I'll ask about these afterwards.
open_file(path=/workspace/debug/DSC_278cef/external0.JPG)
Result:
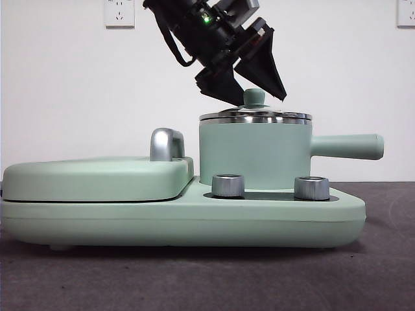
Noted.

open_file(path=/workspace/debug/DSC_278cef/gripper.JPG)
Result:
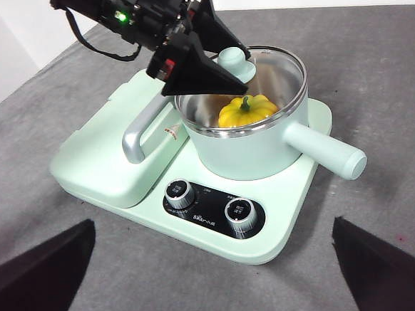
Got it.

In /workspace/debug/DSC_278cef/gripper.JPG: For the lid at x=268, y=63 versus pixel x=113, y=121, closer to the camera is the lid at x=268, y=63.
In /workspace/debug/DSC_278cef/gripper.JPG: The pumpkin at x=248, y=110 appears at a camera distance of 0.401 m.
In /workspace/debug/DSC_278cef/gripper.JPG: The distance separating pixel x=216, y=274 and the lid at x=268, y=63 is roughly 0.266 m.
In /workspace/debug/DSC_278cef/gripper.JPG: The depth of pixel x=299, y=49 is 0.644 m.
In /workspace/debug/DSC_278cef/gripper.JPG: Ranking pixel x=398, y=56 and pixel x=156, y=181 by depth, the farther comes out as pixel x=398, y=56.
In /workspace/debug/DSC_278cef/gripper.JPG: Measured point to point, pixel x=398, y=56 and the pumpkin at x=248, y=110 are 0.335 m apart.
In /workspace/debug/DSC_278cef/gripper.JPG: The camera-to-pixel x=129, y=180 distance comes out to 0.406 m.
